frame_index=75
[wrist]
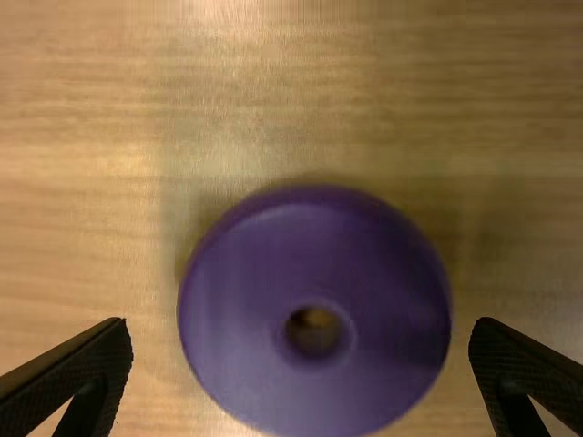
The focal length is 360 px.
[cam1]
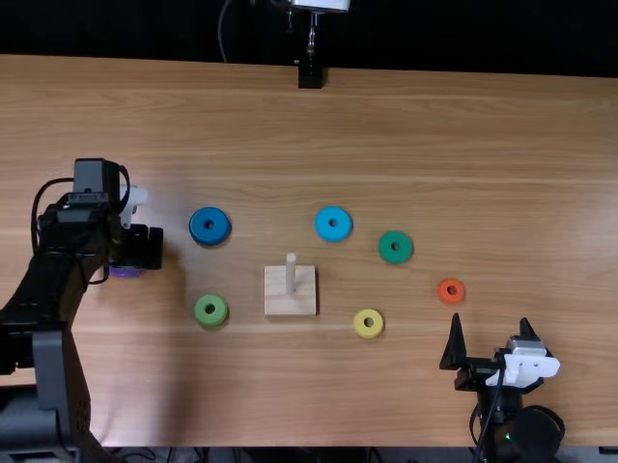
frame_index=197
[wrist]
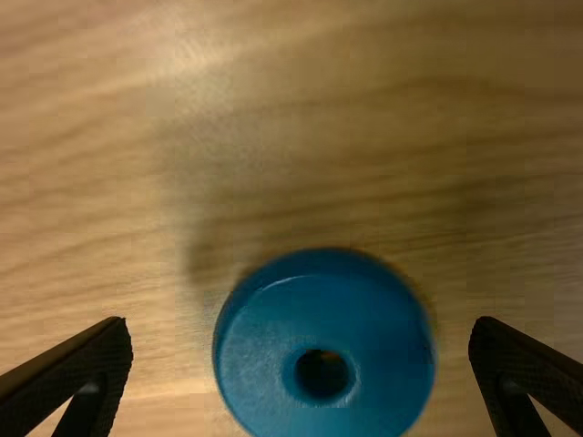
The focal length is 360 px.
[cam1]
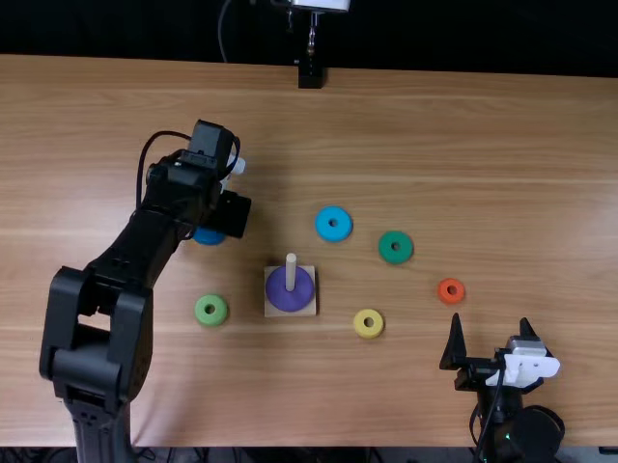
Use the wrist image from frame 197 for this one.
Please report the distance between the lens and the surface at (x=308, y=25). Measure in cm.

9.7 centimetres

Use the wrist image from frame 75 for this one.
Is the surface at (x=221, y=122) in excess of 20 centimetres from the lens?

No

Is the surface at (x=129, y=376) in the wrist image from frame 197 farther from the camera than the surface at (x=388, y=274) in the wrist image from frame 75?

Yes

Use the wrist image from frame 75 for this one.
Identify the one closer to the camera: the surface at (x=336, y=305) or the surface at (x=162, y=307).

The surface at (x=336, y=305)

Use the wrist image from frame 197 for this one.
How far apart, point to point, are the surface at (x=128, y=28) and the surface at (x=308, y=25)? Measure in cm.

5.1 centimetres

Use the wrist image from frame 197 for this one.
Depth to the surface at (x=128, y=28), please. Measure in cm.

10.1 centimetres

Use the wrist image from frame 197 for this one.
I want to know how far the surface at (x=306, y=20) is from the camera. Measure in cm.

9.7 centimetres

